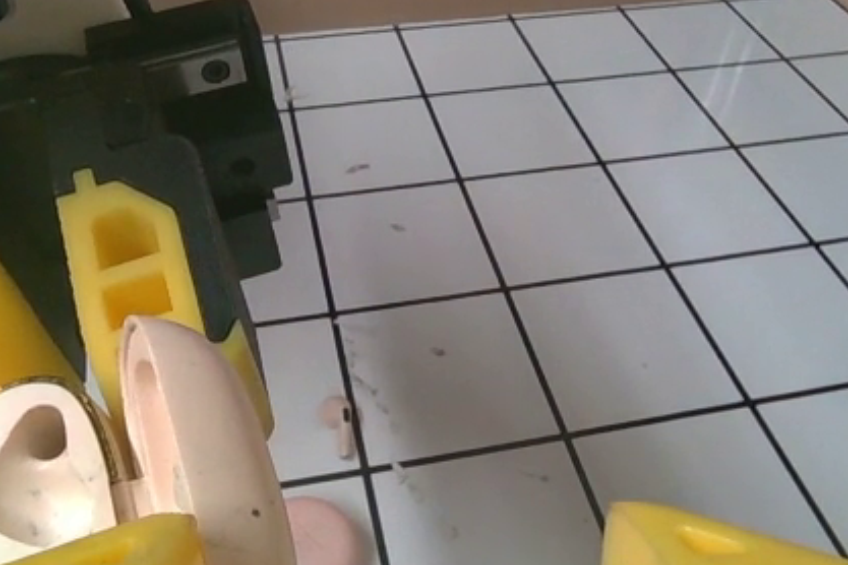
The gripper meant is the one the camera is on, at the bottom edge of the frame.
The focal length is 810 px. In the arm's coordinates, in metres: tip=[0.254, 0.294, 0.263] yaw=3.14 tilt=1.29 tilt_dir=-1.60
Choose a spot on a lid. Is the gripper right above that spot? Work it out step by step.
Lid: at (212, 513)
Where the gripper would land: below the image
Error right in the image: about -0.022 m
Error up in the image: about 0.003 m
Image right, in the arm's axes = (cos(yaw), sin(yaw)) = (cos(3.14), sin(3.14)) = (-1.000, 0.002)
Image up, in the arm's axes = (-sin(yaw), cos(yaw)) = (-0.002, -1.000)
Move = error right * image right + error up * image up = -0.022 * (-1.000, 0.002) + 0.003 * (-0.002, -1.000) = (0.022, -0.003) m
Goal = tip + move = (0.254, 0.294) + (0.022, -0.003) = (0.276, 0.291) m
Distance to move = sqrt(0.022^2 + (-0.003)^2) = 0.022 m
Lined up (within 0.02 m)? 0.022 >= 0.02, so no
